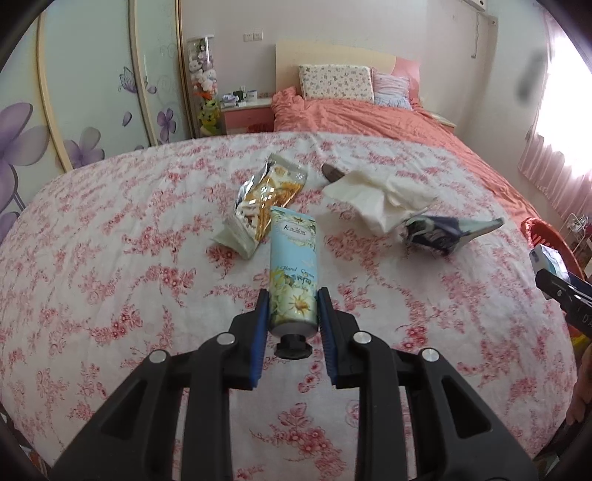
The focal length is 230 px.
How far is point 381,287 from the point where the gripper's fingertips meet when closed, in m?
0.09

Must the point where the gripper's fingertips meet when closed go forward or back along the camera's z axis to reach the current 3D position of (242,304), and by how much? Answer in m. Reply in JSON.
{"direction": "forward", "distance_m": 0.036}

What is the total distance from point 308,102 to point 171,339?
183.1cm

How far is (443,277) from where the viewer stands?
184mm

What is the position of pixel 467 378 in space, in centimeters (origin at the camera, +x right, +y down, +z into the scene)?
(13.7, 10.9, 11.5)

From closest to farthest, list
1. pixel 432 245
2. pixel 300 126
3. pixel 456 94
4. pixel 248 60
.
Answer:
pixel 432 245
pixel 300 126
pixel 248 60
pixel 456 94

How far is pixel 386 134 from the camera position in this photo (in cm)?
117.9

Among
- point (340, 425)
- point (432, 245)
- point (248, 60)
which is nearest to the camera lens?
point (340, 425)

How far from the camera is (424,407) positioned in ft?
0.15

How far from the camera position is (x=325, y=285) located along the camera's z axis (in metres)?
0.18

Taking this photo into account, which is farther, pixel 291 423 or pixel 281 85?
pixel 281 85

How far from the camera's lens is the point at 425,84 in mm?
1799

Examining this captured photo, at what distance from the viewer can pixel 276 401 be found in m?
0.12

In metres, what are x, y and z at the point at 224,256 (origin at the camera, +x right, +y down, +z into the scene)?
(-0.064, 0.013, 0.199)

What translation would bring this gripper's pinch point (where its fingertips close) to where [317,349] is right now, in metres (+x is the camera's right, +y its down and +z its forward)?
(0.015, 0.039, 0.013)

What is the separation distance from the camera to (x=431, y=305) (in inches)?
6.52

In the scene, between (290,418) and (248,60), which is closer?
(290,418)

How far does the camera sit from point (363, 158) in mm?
338

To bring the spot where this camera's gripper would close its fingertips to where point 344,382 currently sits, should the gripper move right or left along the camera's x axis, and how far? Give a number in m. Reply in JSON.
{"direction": "right", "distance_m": 0.017}

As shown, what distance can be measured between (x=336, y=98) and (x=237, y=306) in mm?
1998

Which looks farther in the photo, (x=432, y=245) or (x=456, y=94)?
(x=456, y=94)

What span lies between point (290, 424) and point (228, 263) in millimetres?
139

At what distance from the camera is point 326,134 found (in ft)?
1.33

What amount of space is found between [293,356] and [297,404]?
51 mm

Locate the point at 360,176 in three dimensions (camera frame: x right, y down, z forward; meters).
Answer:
(0.067, -0.066, 0.219)

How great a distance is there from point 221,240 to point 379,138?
38.5cm

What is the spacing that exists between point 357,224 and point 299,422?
7.42 inches
